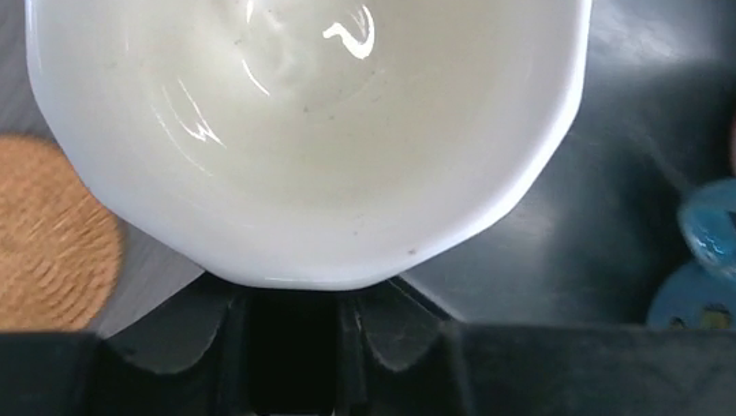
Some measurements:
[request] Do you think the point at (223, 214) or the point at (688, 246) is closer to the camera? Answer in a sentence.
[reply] The point at (223, 214) is nearer the lens.
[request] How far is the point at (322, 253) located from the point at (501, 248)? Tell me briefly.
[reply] Straight line: 20 centimetres.
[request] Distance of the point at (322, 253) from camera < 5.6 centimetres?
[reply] No.
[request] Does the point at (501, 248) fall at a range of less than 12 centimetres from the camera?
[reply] No.
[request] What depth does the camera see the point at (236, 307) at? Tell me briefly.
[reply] Depth: 10 centimetres.
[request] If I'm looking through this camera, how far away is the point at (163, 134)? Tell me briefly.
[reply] Close to 9 centimetres.
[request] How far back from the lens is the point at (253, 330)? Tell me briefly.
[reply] Estimated at 11 centimetres.
